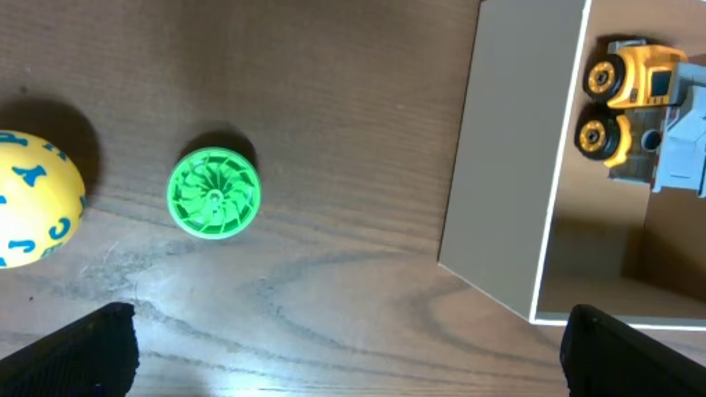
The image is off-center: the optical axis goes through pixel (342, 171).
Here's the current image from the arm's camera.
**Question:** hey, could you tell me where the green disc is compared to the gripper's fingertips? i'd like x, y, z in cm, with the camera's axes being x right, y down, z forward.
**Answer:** [-7.2, -2.2, 15.4]

